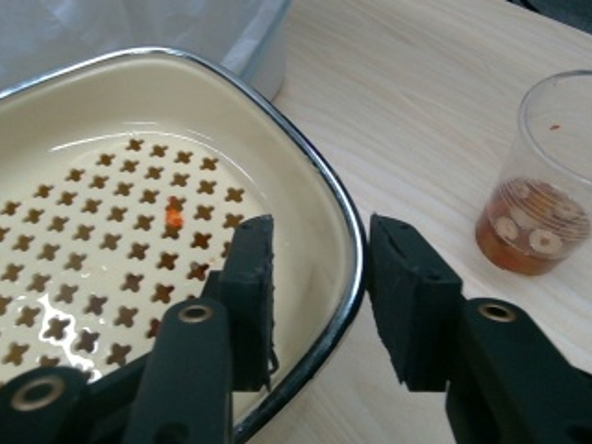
From the camera's viewpoint, the farther of point column 93, row 17 and point column 304, row 113 is point column 304, row 113.
From the lens, point column 454, row 221 is about 255 millimeters away.
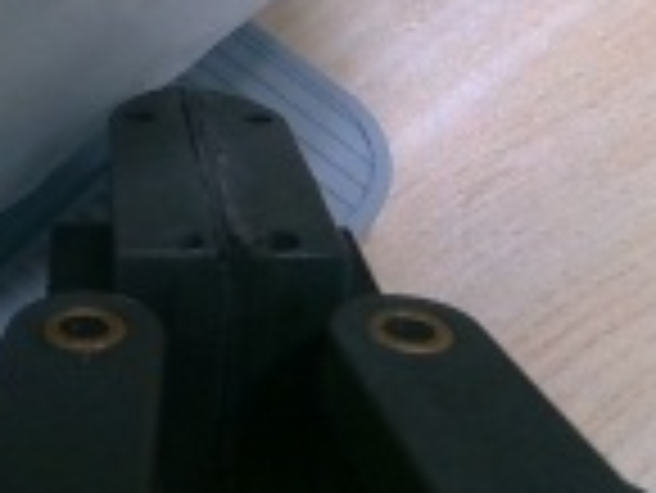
From the camera's viewpoint, the farther of point column 210, row 174 and point column 328, row 133 is point column 328, row 133.
From the lens, point column 115, row 336 is about 70 millimeters away.
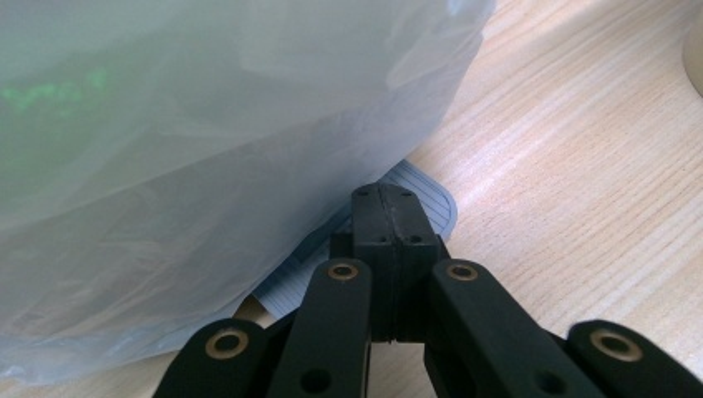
From the camera's viewpoint, the farther of point column 150, row 315 and point column 503, row 256 is point column 503, row 256.
From the lens, point column 572, row 317 is about 103 millimeters away.
